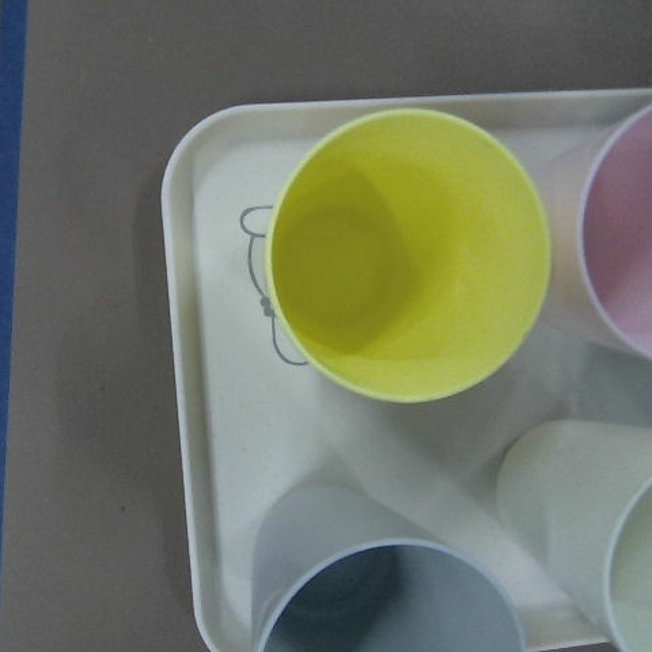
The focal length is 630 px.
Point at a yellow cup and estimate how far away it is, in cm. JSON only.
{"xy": [406, 253], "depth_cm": 23.7}
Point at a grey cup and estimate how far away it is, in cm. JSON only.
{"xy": [387, 596], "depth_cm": 24.4}
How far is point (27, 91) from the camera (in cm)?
23.4
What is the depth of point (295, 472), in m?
0.251
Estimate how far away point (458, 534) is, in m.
0.259
